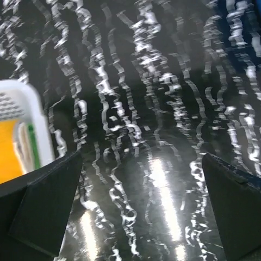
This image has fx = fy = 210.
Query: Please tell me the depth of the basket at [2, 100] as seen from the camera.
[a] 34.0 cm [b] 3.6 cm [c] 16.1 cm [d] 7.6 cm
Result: [a] 34.0 cm
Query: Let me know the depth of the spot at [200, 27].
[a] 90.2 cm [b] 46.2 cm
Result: [b] 46.2 cm
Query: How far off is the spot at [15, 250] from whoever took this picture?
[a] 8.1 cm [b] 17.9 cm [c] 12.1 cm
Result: [a] 8.1 cm
